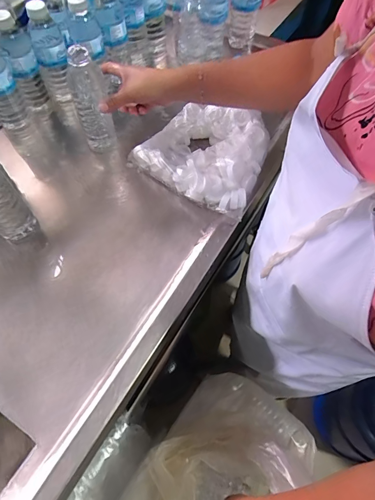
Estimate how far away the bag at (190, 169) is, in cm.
58.1
